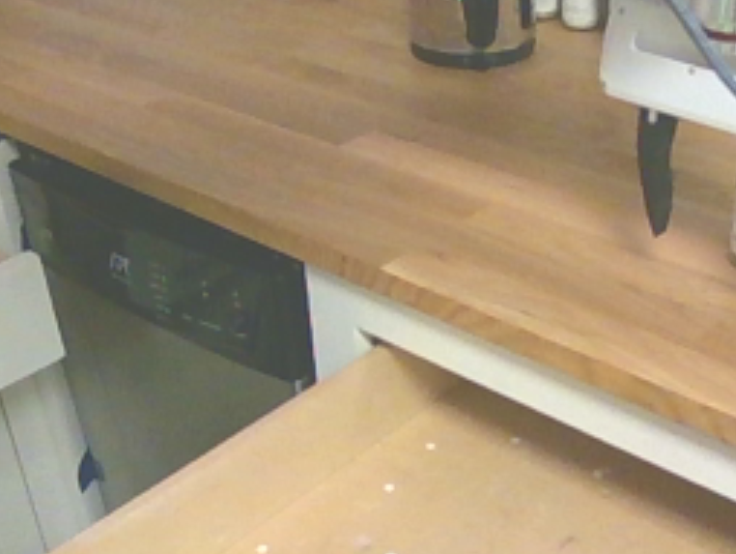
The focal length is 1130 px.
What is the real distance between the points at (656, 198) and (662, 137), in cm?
4.7
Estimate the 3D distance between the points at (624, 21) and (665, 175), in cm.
11.1
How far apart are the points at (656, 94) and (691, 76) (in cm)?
3.2
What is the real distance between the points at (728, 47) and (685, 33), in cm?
4.2
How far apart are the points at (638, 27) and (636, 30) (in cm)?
0.3
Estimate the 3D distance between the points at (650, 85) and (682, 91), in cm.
2.6
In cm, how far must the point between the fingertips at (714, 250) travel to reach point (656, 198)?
5.5
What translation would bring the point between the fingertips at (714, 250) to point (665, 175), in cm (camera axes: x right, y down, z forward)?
-3.6, -5.3, -0.7
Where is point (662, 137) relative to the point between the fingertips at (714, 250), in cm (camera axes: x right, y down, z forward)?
-4.1, -7.7, -2.1
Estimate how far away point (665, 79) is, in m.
0.754
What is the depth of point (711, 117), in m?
0.740
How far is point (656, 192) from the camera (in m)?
0.806
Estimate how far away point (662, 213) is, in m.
0.813
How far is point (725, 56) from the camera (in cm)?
71.8
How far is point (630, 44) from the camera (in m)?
0.764
